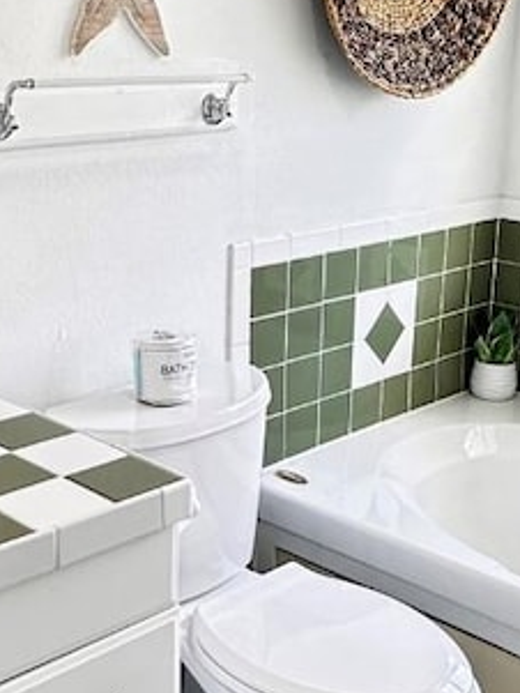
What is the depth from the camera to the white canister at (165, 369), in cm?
192.8
